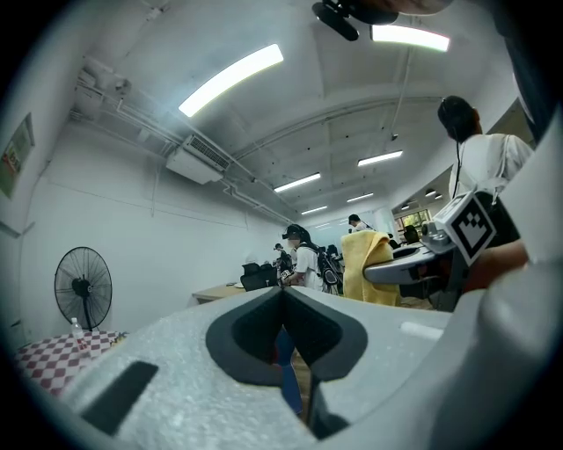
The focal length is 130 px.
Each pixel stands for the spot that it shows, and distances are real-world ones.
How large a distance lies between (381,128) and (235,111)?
11.902 feet

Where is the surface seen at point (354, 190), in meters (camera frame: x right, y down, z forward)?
(3.500, -1.562, 5.872)

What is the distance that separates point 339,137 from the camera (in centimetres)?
297.1

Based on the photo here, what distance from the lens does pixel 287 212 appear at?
21.568ft

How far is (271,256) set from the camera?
496.9 centimetres

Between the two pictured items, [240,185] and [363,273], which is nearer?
[363,273]

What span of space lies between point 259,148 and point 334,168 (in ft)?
9.588

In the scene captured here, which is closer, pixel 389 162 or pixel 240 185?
pixel 240 185

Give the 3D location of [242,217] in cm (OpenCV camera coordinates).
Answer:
(-121.5, -15.0, 391.3)

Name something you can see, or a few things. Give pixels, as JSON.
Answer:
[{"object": "blue chair", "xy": [287, 369]}]

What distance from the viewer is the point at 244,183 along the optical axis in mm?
3476

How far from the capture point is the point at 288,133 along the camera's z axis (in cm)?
231.7

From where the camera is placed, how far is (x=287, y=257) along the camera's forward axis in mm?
4093

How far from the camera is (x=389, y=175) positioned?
499.6 cm

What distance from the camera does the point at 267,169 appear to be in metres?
3.809

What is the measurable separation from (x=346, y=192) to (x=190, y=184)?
6.218 metres

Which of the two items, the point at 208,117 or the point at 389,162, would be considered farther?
the point at 389,162

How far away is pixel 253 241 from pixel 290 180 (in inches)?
97.81
